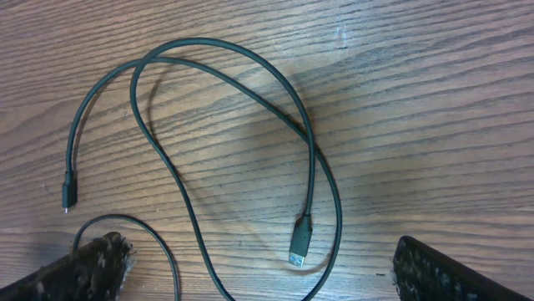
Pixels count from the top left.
The distance separating the small plug at pixel (301,237) from the fingertips is 12.7 cm.
